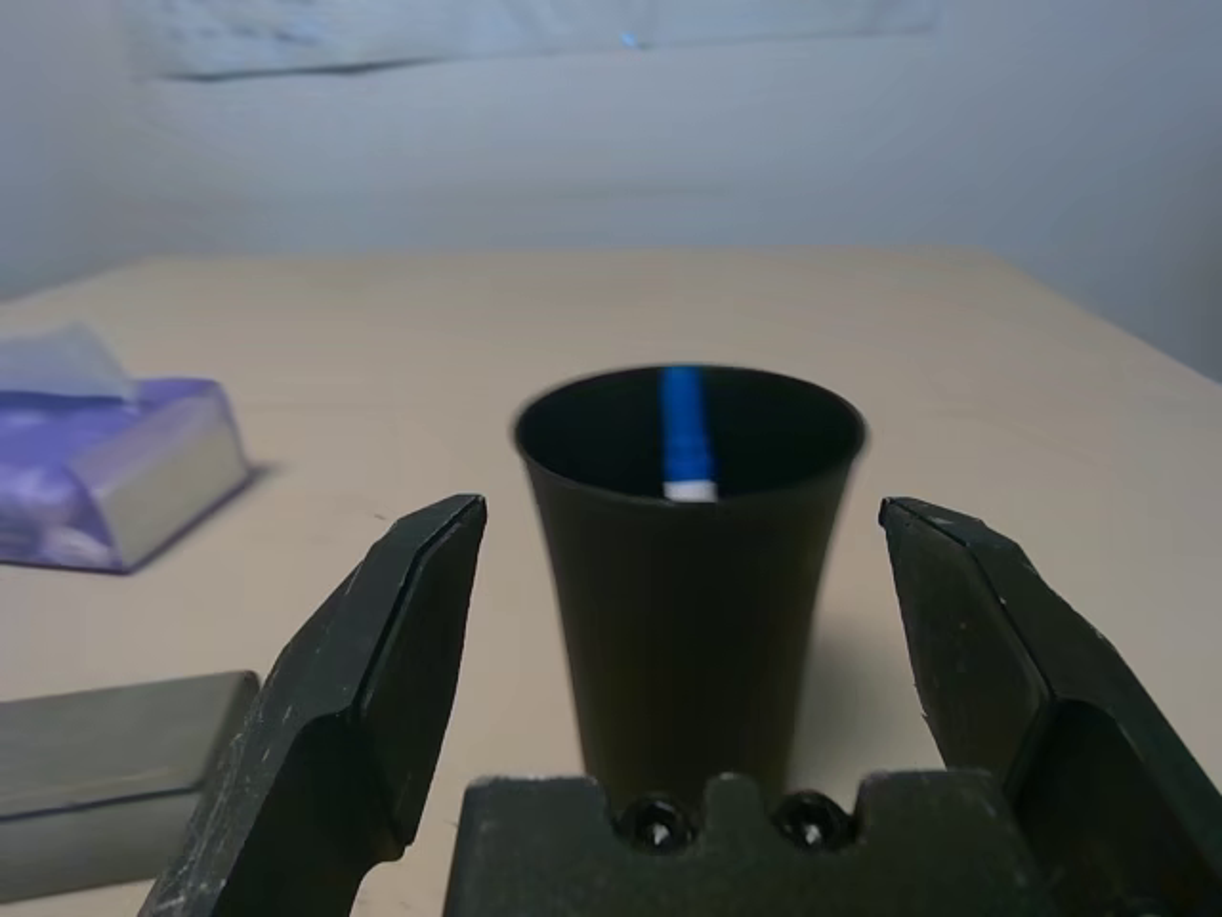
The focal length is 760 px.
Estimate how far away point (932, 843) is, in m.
0.058
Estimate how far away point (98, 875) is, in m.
0.199
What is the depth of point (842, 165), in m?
1.304
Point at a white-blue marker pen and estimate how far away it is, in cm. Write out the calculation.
Location: (684, 430)
Edges: (663, 435), (708, 433)
Size in the image = √((708 − 663)² + (435 − 433)²) = 45 px
True size ≈ 1.3 cm
Depth = focal length × true size / size in the image = 760 × 1.3 / 45 = 22.0 cm
